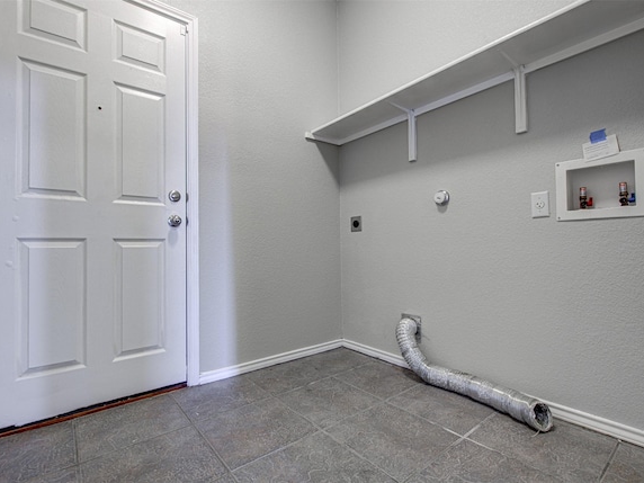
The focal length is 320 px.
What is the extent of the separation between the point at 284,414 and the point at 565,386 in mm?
1254

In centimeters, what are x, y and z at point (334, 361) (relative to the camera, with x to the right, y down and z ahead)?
(9, 81, 218)

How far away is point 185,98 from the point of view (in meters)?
1.83

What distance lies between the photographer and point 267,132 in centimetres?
215

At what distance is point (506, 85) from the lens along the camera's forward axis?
162 cm

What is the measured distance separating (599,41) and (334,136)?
152 cm

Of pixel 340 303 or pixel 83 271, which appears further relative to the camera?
pixel 340 303

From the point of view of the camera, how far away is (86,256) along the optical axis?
153 cm

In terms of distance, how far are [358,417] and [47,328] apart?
57.3 inches

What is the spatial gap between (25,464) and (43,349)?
0.46 m

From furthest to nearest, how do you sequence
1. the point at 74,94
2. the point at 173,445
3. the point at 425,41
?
the point at 425,41
the point at 74,94
the point at 173,445

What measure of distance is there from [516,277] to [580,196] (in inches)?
17.4

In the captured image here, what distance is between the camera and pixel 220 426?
1411 mm

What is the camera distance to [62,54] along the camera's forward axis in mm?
1490

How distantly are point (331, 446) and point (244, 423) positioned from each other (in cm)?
41

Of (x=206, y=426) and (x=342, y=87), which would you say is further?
(x=342, y=87)

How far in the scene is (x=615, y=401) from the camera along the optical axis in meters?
1.31

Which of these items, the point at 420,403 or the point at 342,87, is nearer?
the point at 420,403

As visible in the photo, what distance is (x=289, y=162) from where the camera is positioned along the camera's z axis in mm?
2261

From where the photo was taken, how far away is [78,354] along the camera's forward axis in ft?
4.96

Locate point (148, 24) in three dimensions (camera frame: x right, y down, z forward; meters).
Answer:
(-0.93, -1.16, 1.72)

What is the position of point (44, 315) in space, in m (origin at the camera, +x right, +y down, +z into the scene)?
(-1.24, 0.33, 1.44)

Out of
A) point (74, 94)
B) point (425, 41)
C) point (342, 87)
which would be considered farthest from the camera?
point (342, 87)
